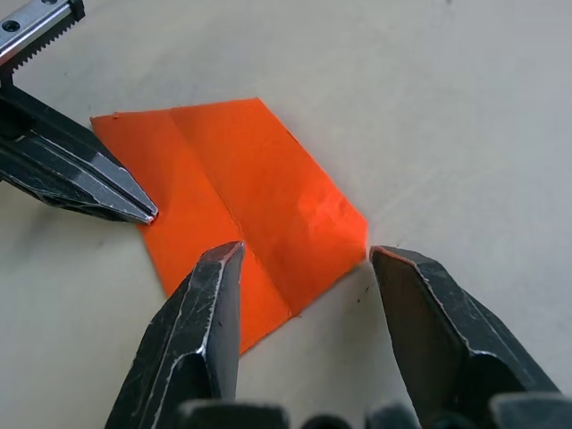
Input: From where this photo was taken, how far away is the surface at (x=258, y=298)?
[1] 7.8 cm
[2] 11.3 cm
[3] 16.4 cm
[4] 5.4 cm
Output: [2]
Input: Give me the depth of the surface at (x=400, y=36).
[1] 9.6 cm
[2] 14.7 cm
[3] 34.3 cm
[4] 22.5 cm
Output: [2]
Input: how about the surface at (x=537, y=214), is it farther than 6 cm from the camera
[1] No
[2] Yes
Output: [2]
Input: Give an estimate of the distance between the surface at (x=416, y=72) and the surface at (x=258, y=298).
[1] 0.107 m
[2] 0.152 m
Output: [1]
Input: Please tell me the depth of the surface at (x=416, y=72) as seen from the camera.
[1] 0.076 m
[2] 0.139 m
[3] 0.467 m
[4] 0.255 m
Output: [2]
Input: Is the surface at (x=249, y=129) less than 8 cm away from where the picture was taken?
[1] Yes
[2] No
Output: [2]
